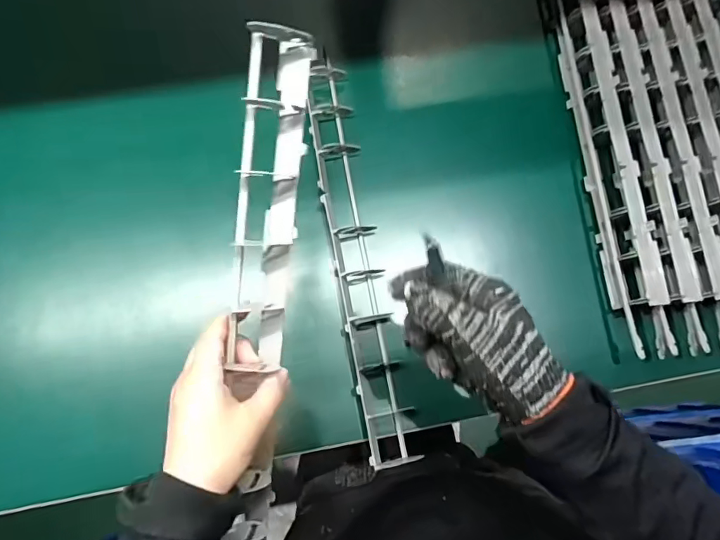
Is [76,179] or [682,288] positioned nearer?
[682,288]

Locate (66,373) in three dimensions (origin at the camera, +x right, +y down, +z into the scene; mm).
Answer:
(-382, 135, 634)

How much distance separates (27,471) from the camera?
0.581 m

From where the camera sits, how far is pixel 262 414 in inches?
13.50

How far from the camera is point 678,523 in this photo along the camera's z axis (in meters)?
0.289

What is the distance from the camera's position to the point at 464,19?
664 mm

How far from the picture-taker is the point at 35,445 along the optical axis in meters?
0.592

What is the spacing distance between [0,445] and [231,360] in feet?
1.311

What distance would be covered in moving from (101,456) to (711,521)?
67.5 centimetres

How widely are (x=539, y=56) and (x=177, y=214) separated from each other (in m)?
0.563

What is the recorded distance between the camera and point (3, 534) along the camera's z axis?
1.428 metres

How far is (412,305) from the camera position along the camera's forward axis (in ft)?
1.052

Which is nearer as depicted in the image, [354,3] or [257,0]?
[354,3]

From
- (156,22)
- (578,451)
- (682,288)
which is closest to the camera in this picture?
(578,451)

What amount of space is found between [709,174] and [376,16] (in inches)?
15.96

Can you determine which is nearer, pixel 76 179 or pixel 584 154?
pixel 584 154

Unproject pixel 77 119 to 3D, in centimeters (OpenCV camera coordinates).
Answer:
(-39.3, -20.9, 67.7)

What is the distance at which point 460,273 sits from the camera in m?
0.336

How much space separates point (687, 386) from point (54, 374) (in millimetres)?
1480

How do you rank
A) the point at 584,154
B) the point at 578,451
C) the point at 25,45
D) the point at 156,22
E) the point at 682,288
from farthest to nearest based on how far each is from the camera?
the point at 156,22 → the point at 25,45 → the point at 584,154 → the point at 682,288 → the point at 578,451

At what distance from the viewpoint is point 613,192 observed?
53.8cm

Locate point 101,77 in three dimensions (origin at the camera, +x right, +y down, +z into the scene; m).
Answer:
(-0.369, -0.275, 0.695)

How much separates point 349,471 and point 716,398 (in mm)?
1223
